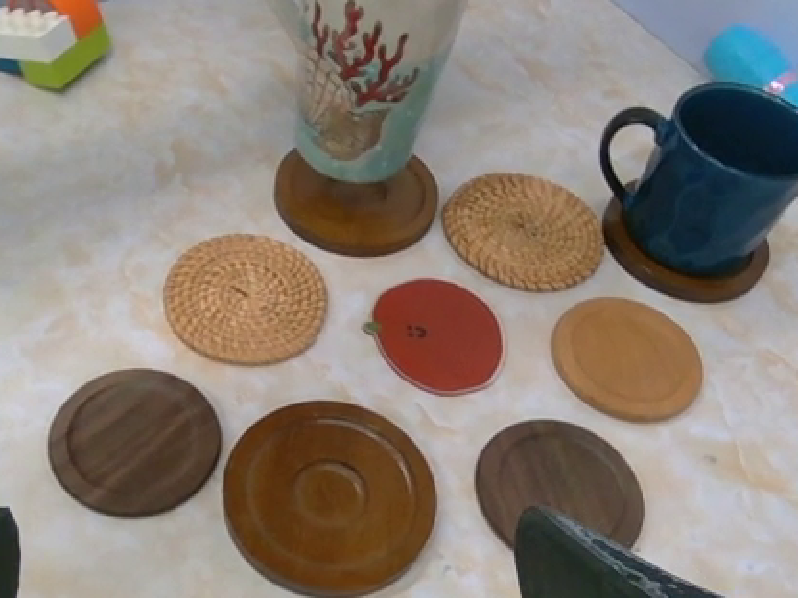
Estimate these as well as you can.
To spot the dark blue cup near the end of an edge-to-edge sweep of the photo, should the sweep begin at the left or right edge?
(A) left (B) right
(A)
If the gripper ignored the item closer to the image's bottom edge, which of the cream mug or the dark blue cup would it pick?
(A) the dark blue cup (B) the cream mug
(B)
If a cover slid in from the right edge of the image, would the cream mug be hidden after or before the dark blue cup?
(A) after (B) before
(A)
If this photo were flipped upside down, would the dark blue cup appear below the cream mug?
(A) yes (B) no
(B)
